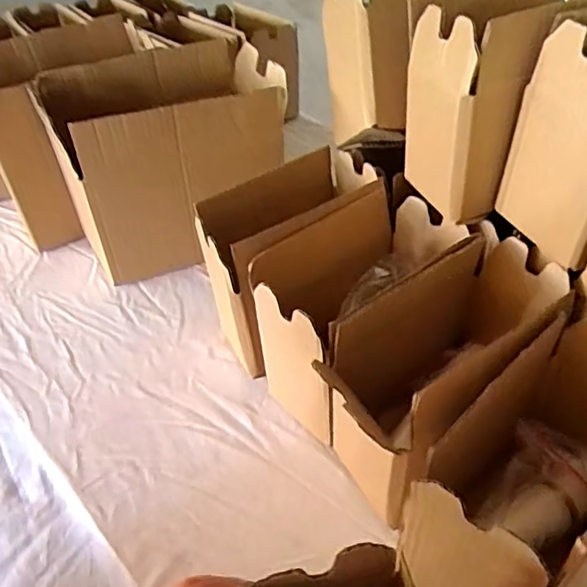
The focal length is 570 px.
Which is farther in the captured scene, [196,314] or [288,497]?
[196,314]

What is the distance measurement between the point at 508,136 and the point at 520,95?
3.6 cm

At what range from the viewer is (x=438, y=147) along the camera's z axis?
1.647ft

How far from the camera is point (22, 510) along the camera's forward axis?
52.0cm

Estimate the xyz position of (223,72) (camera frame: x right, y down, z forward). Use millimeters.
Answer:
(-85, -270, 701)

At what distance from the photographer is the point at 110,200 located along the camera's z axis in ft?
2.13

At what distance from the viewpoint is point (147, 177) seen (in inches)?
25.11

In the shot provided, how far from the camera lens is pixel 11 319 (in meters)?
0.70

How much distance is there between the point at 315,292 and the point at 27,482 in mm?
326

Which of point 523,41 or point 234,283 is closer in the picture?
point 523,41

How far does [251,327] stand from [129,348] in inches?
6.85

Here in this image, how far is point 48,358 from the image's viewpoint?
64.8 centimetres

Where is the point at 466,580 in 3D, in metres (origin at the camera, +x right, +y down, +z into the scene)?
(0.106, 0.176, 0.352)

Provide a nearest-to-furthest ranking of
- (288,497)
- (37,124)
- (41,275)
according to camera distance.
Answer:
1. (288,497)
2. (37,124)
3. (41,275)

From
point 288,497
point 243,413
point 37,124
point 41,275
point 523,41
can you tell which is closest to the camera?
point 523,41

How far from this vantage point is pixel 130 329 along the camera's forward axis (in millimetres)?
679

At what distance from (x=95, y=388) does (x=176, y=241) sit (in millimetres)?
200

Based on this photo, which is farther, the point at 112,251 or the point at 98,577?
the point at 112,251

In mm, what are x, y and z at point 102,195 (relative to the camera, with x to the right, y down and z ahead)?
(-214, -110, 643)

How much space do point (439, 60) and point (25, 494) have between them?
529 mm

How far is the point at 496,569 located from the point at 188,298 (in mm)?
482

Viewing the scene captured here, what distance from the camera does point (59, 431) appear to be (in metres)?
0.57

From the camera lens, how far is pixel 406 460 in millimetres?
406
